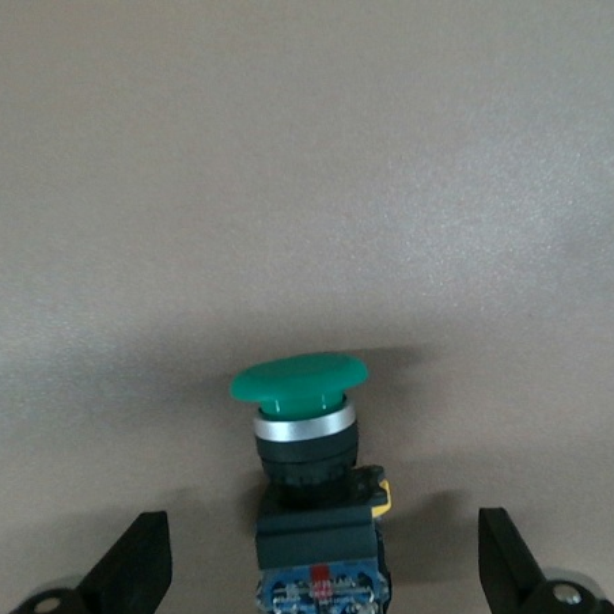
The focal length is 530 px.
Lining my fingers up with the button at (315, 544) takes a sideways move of 0.1 centimeters to the left.
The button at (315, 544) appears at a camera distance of 14.3 centimeters.
